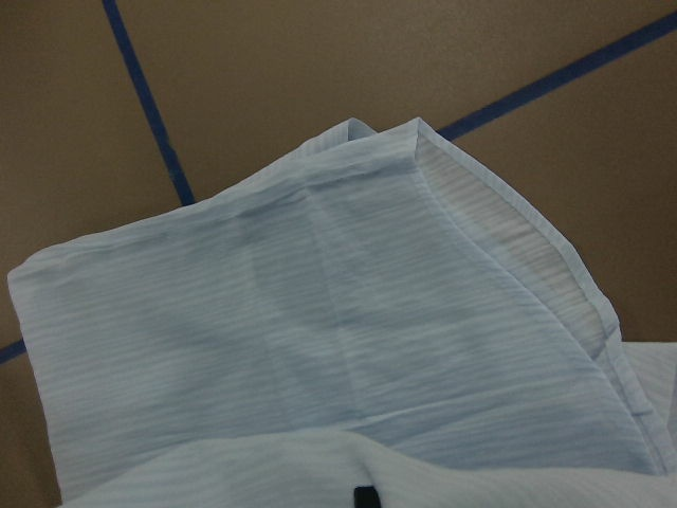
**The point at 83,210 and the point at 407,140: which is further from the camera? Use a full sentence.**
Of the point at 83,210 and the point at 407,140, the one with the larger depth is the point at 83,210.

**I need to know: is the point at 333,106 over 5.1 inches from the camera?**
Yes

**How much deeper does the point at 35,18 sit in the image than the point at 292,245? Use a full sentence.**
In this image, the point at 35,18 is behind the point at 292,245 by roughly 2.6 inches.

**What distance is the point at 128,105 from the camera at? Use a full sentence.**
Along the camera's viewing axis, the point at 128,105 is 13.6 inches out.

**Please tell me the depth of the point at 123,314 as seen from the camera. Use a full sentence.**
The camera sees the point at 123,314 at a depth of 12.8 inches.

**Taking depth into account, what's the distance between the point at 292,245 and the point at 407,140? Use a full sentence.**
The distance of the point at 292,245 from the point at 407,140 is about 3.7 inches.

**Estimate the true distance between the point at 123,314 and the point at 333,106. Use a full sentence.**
In the real scene, the point at 123,314 and the point at 333,106 are separated by 7.7 inches, point to point.

